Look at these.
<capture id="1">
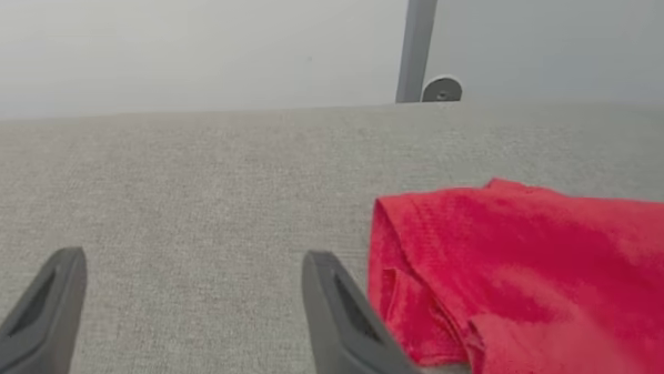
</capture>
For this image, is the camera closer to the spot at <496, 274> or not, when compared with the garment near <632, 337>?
No
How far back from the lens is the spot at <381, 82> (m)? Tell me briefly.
Approximately 0.66 metres.
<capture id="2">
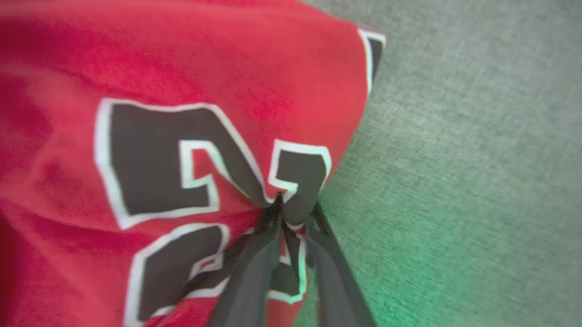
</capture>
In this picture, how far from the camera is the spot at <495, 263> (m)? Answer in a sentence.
It's 0.07 metres away.
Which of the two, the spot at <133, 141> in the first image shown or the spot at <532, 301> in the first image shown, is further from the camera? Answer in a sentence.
The spot at <133, 141> in the first image shown is further away.
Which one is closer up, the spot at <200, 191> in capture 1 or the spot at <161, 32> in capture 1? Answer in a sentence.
The spot at <200, 191> in capture 1 is closer.
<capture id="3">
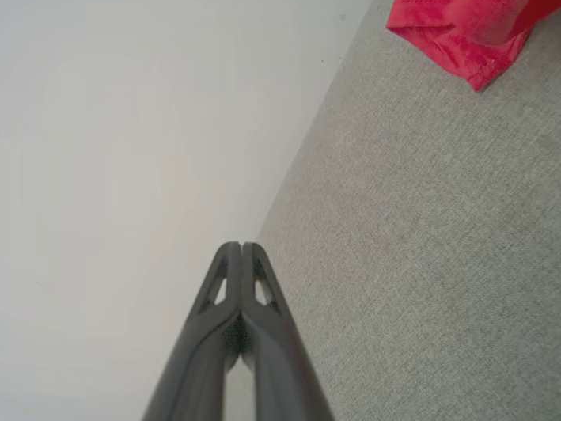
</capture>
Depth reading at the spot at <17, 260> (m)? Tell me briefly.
About 0.57 metres.
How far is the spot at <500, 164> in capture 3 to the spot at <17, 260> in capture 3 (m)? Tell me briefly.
Close to 0.65 metres.
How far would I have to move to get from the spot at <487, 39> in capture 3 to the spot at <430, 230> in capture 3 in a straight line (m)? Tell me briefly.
roughly 0.10 metres
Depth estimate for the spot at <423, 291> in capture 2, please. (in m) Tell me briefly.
Estimated at 0.08 metres.
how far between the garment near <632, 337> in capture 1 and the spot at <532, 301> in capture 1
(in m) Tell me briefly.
About 0.03 metres.
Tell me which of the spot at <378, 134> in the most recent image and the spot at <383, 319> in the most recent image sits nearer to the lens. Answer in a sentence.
I'd say the spot at <383, 319> in the most recent image.
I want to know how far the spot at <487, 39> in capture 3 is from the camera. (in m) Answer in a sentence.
I'd estimate 0.14 metres.
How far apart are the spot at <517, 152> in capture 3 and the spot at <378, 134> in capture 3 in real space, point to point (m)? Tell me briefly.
Somewhere around 0.11 metres.
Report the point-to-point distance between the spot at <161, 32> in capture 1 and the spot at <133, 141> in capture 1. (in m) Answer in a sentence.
The distance is about 0.25 metres.
